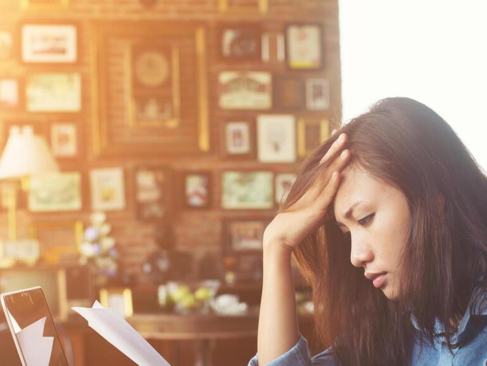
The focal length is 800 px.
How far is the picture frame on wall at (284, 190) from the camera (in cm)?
653.9
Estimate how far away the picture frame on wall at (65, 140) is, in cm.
620.3
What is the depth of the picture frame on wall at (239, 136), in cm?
642.6
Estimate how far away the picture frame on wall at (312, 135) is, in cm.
656.6
